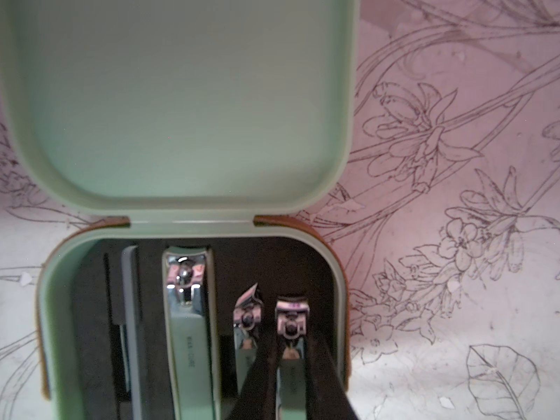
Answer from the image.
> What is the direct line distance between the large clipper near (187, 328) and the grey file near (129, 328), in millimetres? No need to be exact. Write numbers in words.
Twenty-three millimetres
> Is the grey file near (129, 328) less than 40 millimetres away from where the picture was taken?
No
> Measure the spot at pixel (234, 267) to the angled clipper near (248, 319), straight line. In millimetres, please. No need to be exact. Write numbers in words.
Twenty millimetres
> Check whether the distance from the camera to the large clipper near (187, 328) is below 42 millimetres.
No
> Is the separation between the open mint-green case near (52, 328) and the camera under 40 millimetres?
No
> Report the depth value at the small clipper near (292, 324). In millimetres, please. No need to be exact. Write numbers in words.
Ninety-two millimetres
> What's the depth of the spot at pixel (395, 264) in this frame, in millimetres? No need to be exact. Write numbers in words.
One hundred three millimetres
